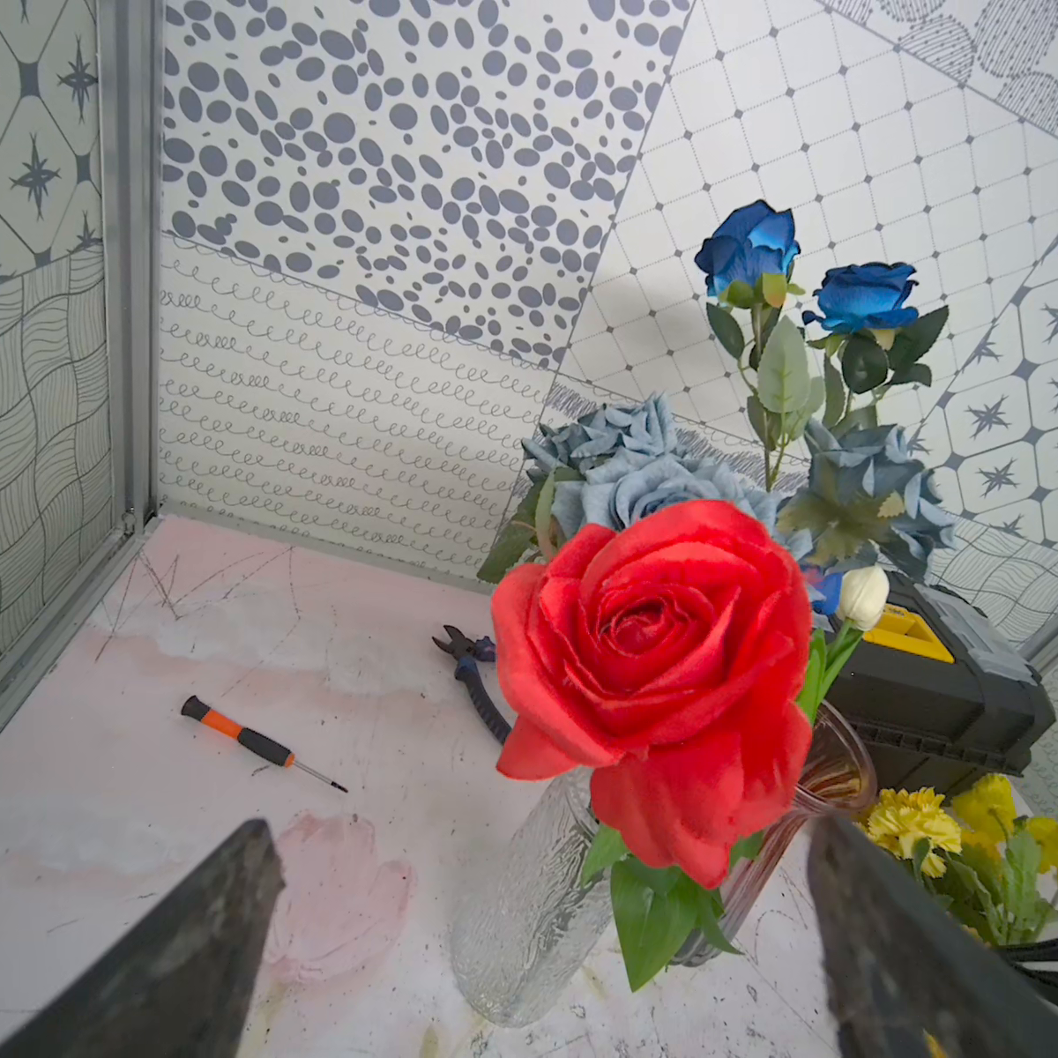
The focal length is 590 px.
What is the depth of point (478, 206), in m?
0.532
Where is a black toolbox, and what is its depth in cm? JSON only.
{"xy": [951, 721], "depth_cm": 61.1}
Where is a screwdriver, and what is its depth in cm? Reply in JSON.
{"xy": [198, 711], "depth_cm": 47.1}
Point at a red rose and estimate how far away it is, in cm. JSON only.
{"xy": [651, 637], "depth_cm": 14.1}
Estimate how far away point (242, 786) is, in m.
0.448
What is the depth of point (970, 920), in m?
0.537
